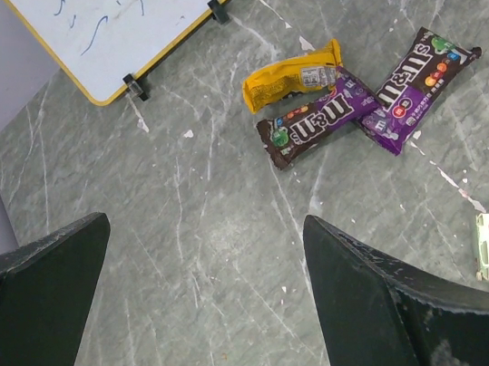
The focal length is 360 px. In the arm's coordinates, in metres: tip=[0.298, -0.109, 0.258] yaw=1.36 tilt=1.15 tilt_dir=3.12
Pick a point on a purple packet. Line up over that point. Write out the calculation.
Purple packet: at (434, 61)
Going straight down, the gripper lands at: (316, 249)
Error right in the picture: about 0.124 m
Error up in the picture: about 0.170 m
Picture right, in the arm's axes = (cos(yaw), sin(yaw)) = (cos(1.36), sin(1.36)) = (0.209, 0.978)
Picture up, in the arm's axes = (-sin(yaw), cos(yaw)) = (-0.978, 0.209)
Move = error right * picture right + error up * picture up = 0.124 * (0.209, 0.978) + 0.170 * (-0.978, 0.209) = (-0.140, 0.157) m
Target = tip + move = (0.298, -0.109) + (-0.140, 0.157) = (0.158, 0.048) m
Length of the move = sqrt((-0.140)^2 + 0.157^2) = 0.210 m
Lined up to begin with (within 0.02 m)? 0.210 >= 0.02, so no
